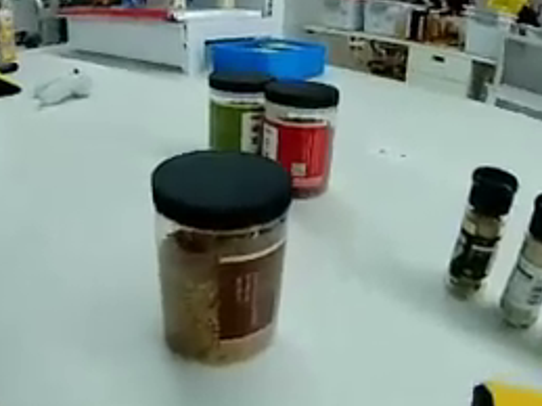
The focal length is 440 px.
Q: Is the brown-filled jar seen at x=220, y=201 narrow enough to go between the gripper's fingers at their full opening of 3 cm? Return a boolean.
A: False
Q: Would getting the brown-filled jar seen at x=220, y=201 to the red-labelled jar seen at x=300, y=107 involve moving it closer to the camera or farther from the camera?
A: Farther
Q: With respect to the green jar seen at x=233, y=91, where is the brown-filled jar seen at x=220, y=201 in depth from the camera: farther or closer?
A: Closer
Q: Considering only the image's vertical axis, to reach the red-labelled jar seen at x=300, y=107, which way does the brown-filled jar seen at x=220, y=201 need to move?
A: Up
